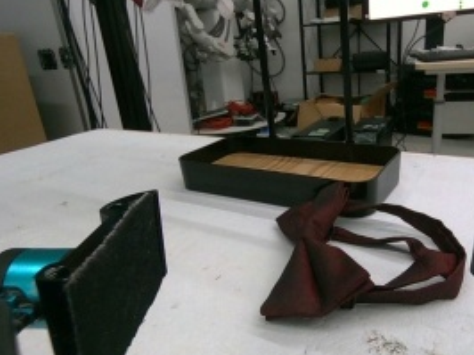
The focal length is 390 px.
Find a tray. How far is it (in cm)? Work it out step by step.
Pixel: (243, 172)
Edge pixels: (180, 167), (397, 178)
Size in pixels = sqrt((397 - 180)^2 + (178 - 167)^2) = 217 px
Real size ≈ 19.9 cm
Depth = focal length * real size / size in pixels = 390 * 19.9 / 217 = 35.8 cm
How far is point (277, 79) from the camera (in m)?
3.476
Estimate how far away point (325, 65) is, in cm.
302.8
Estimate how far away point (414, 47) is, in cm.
287.4
